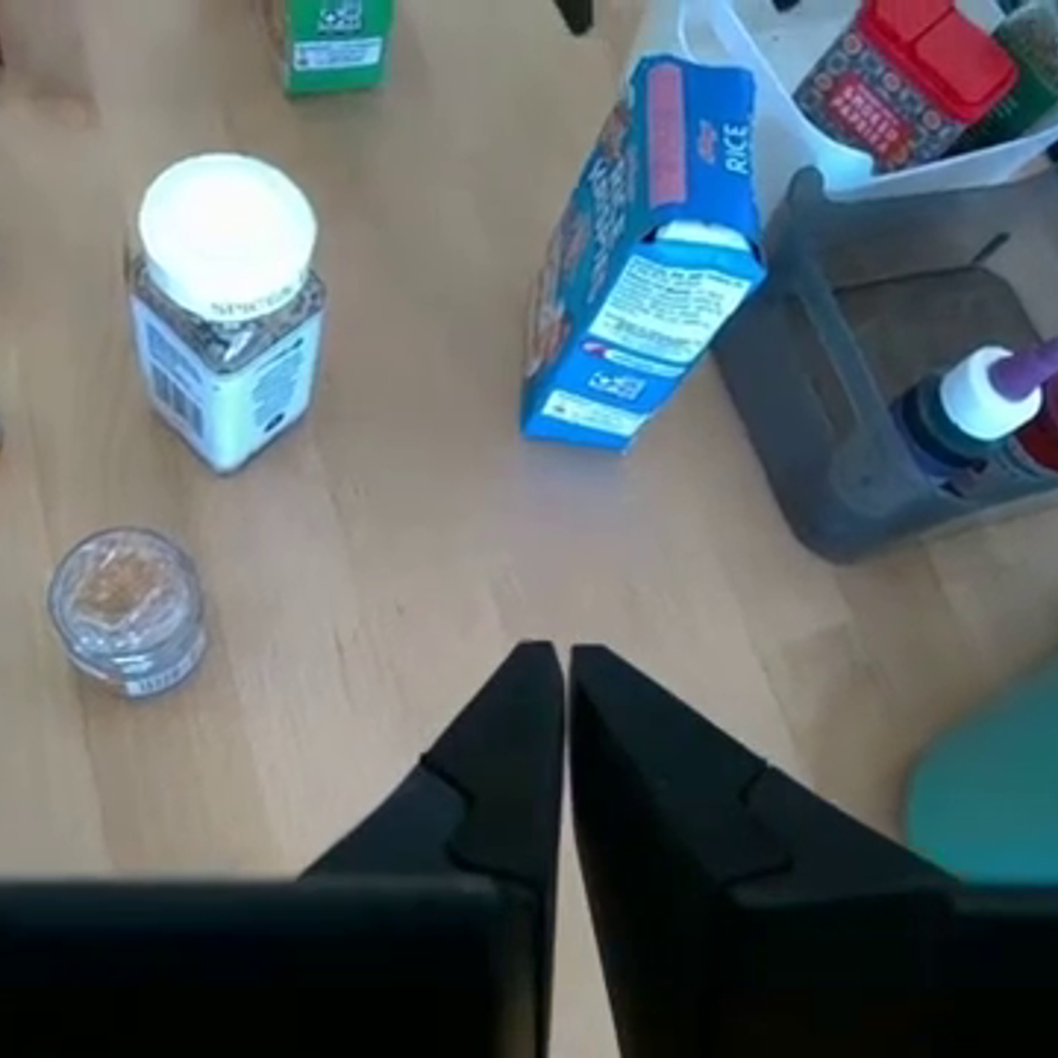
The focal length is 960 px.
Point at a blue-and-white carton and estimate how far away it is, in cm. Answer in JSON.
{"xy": [650, 265], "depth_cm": 26.8}
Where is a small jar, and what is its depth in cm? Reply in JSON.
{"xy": [121, 592], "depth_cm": 25.6}
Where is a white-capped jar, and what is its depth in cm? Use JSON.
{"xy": [227, 283], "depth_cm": 24.2}
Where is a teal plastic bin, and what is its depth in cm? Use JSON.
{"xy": [1050, 783], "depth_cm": 27.0}
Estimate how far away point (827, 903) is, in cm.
5.0
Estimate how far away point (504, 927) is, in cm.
3.5
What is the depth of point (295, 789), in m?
0.30
